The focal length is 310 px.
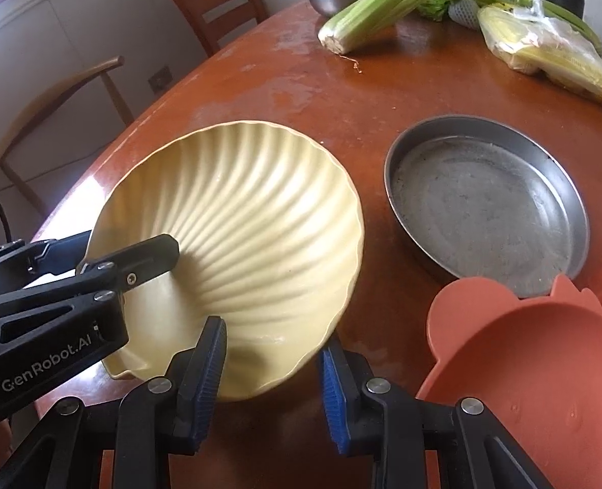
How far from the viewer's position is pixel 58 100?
0.600 metres

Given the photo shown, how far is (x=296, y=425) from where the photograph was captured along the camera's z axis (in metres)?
0.122

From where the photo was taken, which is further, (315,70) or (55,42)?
(55,42)

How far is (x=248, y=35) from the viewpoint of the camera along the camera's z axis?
0.392 meters

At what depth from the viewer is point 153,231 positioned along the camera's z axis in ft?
0.572

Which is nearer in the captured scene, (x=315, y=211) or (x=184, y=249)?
(x=315, y=211)

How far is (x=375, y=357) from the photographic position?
13.5cm

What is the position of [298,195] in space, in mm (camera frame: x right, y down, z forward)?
(-1, -24, 156)

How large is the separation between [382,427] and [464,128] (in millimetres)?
204

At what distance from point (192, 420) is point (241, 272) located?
0.300ft

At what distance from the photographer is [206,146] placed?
0.180 m

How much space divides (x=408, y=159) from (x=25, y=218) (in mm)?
943

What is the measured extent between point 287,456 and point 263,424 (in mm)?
19

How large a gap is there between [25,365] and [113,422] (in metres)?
0.029

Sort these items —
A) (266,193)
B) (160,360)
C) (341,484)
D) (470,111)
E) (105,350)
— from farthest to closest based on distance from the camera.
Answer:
(470,111)
(266,193)
(160,360)
(341,484)
(105,350)

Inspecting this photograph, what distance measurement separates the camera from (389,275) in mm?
157

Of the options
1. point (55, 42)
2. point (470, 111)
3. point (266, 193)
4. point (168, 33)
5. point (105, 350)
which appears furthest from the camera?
point (168, 33)

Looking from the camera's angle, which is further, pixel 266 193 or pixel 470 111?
pixel 470 111

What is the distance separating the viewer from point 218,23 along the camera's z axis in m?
0.836

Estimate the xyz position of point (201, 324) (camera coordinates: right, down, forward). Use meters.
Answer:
(-0.048, 0.039, 0.144)

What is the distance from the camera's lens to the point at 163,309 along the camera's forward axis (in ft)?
0.497

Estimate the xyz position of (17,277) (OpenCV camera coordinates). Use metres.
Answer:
(-0.144, 0.017, 0.111)

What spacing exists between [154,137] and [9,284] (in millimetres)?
201
